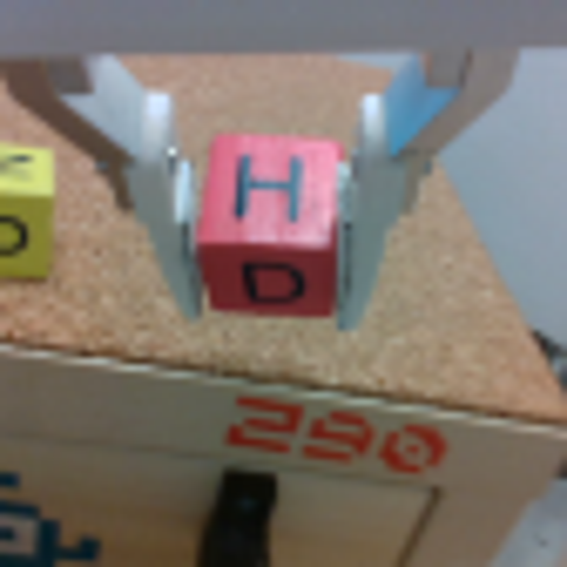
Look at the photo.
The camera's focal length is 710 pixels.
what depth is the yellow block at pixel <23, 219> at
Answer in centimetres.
about 23.2 centimetres
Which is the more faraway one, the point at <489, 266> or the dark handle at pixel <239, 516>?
the point at <489, 266>
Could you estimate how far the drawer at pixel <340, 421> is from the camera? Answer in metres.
about 0.247 metres
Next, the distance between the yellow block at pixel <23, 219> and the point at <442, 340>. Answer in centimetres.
about 15.8 centimetres
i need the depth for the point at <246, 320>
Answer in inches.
about 10.1 inches
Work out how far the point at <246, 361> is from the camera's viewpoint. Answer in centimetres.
about 23.9 centimetres
